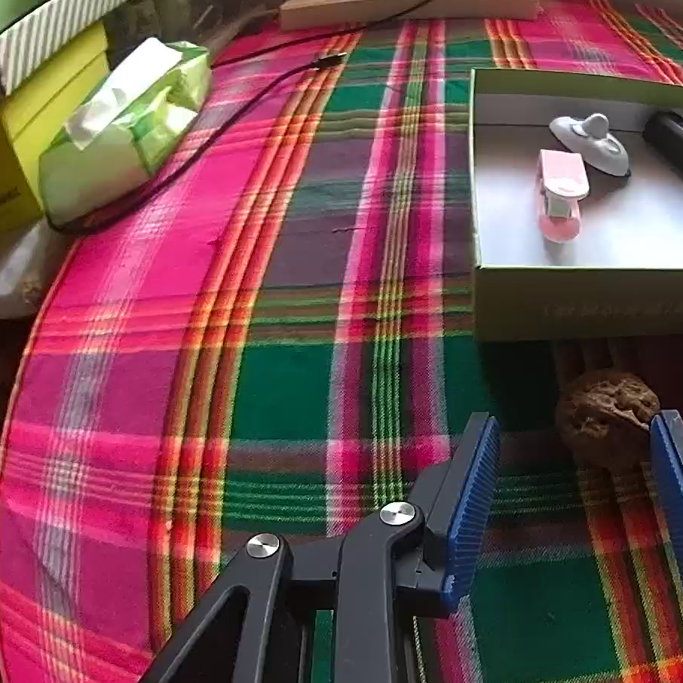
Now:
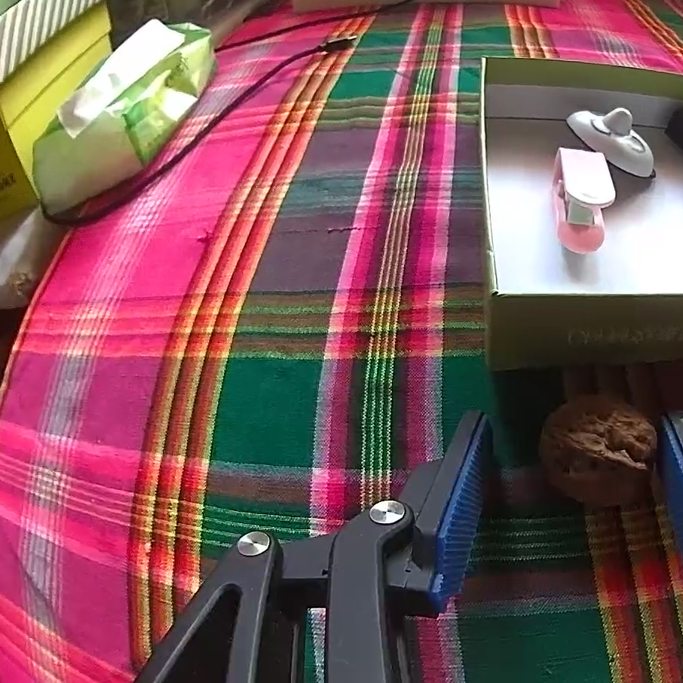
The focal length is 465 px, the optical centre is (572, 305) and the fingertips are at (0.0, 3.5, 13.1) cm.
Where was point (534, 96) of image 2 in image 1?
[518, 104]
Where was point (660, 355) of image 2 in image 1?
[636, 328]
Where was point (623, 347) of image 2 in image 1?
[597, 320]
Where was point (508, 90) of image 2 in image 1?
[494, 99]
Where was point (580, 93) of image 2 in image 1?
[561, 101]
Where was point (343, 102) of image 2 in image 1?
[338, 114]
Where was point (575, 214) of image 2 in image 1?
[554, 208]
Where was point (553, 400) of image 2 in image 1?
[542, 370]
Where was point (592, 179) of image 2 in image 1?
[569, 175]
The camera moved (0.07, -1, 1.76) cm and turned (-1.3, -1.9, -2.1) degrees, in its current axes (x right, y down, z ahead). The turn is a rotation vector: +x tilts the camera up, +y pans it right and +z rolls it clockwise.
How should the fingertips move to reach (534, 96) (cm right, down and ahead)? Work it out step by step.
In image 1: (518, 104)
Lens distortion: too large to triangulate
Depth by eye ≈ 21.5 cm
Right of the camera ≈ -1.9 cm
Down from the camera ≈ -10.4 cm
From the fingertips = (right, down, depth) - fingertips = (-1.9, -10.4, 21.5) - (0.0, 3.5, 13.1) = (-1.9, -13.9, 8.4) cm
Would closing now pinch that exact spot? no
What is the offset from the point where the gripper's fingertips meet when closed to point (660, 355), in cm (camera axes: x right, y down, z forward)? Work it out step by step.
In image 1: (636, 328)
Lens distortion: small
Corrected for the turn = (636, 328) rotated by (1.3, 1.9, 2.1) degrees = (651, 320)
Disparity in y = 320 - 355 = -35 px
Pixels from centre = 320 - 305 = 15 px
Depth = (focal length × move down - pixels from centre × move ahead) / disparity = (465 × (-1) - 15 × 1.76) / (-35) = (-465 - 26.4) / (-35) = -491.4 / (-35) = 14.0 cm
Right of the camera = (x - centre x) × depth / focal length = (660 - 572) × 14.0 / 465 = 2.6 cm
Down from the camera = (y - centre y) × depth / focal length = (355 - 305) × 14.0 / 465 = 1.5 cm
From the fingertips = (right, down, depth) - fingertips = (2.6, 1.5, 14.0) - (0.0, 3.5, 13.1) = (2.6, -2.0, 0.9) cm
Would closing now pinch that exact spot? maybe
